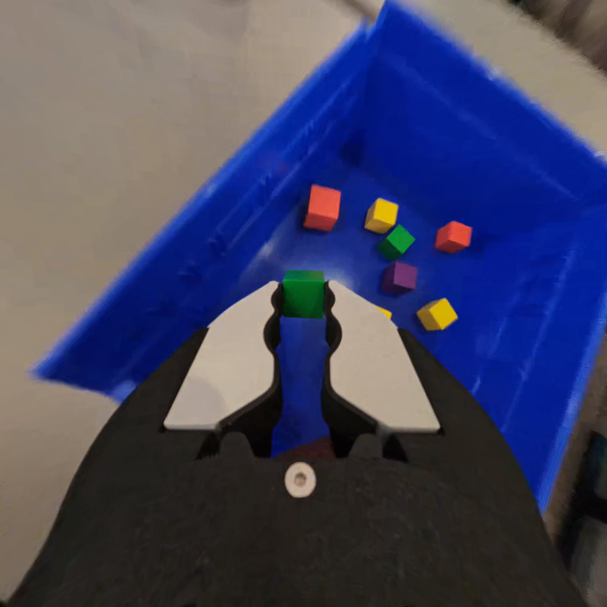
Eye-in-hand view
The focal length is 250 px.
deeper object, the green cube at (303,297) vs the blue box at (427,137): blue box
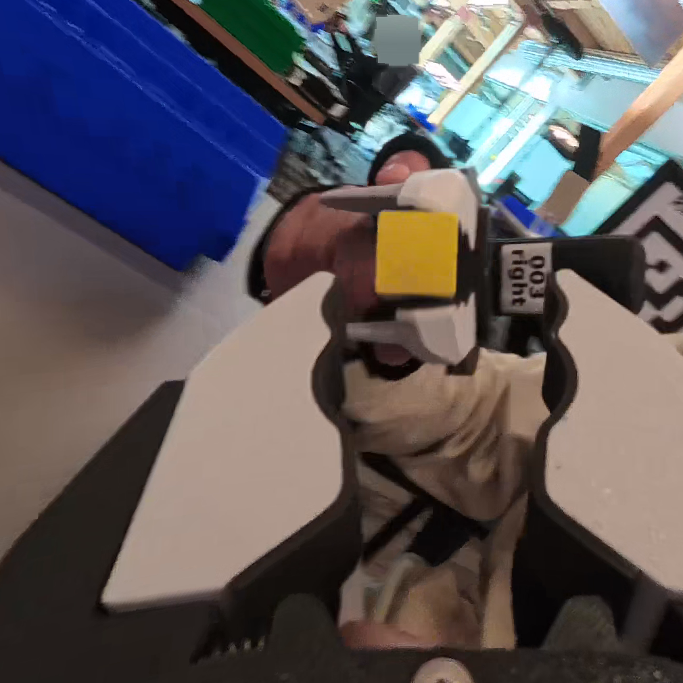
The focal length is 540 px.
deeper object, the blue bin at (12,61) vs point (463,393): point (463,393)
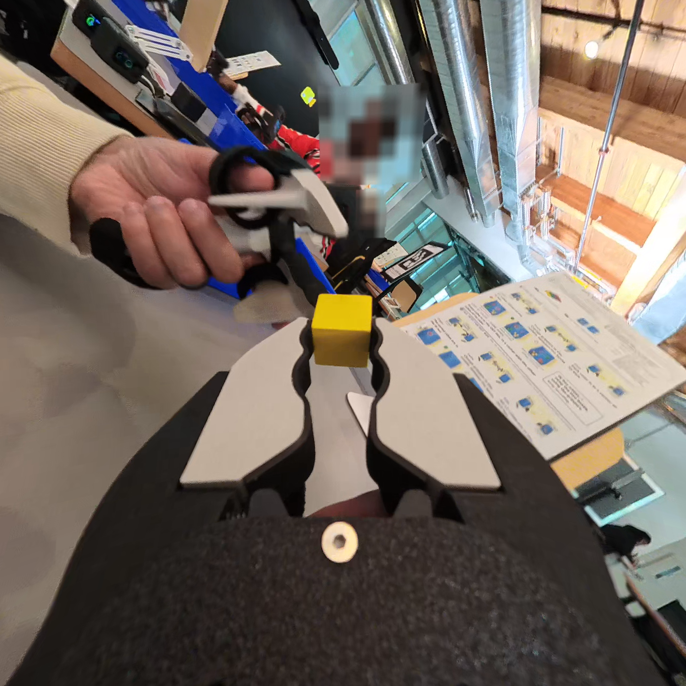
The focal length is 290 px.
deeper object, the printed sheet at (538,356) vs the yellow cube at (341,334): printed sheet
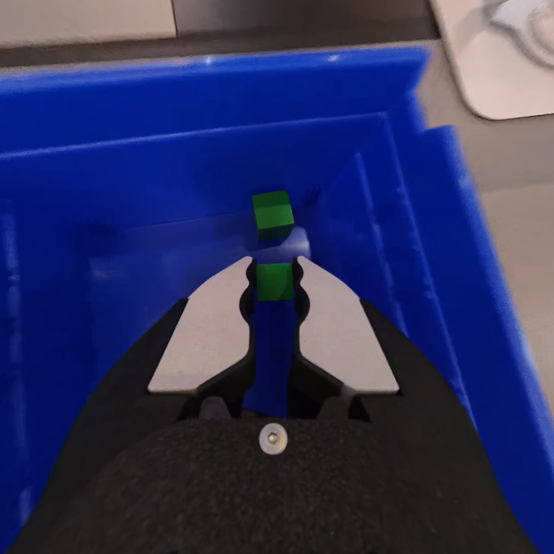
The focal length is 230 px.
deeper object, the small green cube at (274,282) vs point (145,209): point (145,209)
